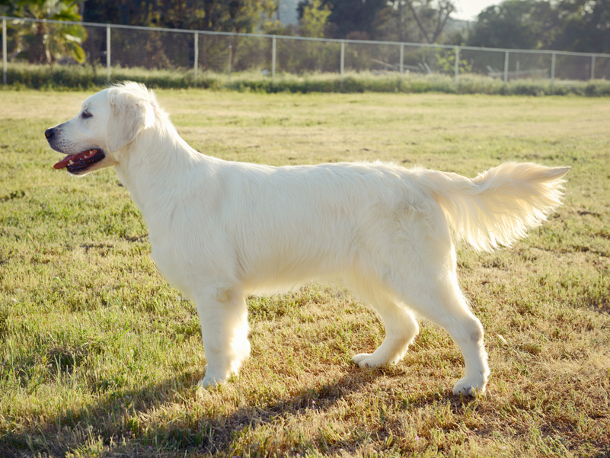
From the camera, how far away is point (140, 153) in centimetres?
333

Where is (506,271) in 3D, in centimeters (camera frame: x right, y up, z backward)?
(201, -43, -515)

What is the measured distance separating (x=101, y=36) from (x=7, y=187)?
49.8 feet

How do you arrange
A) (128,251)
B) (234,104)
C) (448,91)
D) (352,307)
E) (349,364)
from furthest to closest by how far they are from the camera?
(448,91)
(234,104)
(128,251)
(352,307)
(349,364)

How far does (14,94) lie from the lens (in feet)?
52.9

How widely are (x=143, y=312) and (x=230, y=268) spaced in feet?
4.41

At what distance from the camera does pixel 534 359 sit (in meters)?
3.59

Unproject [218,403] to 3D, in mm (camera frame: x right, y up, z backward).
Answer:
(-506, -1017, -2973)

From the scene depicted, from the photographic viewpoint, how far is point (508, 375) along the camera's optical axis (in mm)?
3365

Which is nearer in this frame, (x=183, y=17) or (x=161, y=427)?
(x=161, y=427)

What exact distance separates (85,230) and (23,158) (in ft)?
13.2

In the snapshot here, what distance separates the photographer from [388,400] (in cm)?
314

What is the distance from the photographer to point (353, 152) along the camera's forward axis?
1037 centimetres

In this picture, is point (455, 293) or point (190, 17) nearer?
point (455, 293)

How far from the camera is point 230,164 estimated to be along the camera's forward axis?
139 inches

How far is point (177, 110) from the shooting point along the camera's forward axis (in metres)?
15.0

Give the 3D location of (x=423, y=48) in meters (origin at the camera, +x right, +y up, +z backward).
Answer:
(6.20, 9.42, -26.85)

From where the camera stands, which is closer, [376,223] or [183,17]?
[376,223]

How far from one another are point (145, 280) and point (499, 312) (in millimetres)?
3112

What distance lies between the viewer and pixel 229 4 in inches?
1153

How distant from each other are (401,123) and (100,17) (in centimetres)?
2379

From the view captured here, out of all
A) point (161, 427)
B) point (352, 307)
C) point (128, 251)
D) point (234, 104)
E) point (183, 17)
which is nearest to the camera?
point (161, 427)

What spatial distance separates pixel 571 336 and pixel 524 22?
2003 inches
